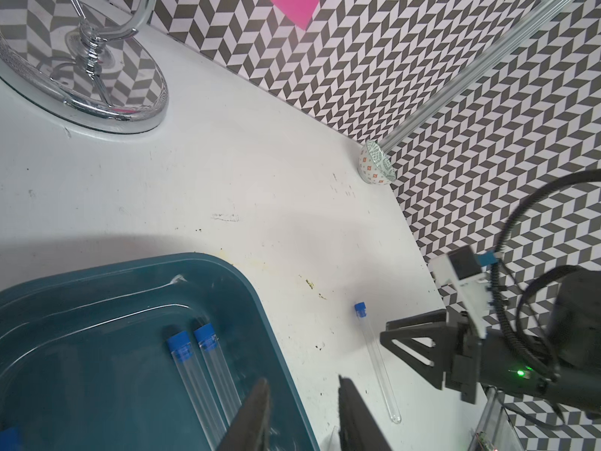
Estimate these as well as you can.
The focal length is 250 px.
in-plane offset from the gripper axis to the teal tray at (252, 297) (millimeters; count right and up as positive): (-29, -50)
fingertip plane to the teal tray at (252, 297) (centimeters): 10.5
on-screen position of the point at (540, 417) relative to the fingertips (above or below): below
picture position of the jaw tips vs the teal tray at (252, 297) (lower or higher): lower
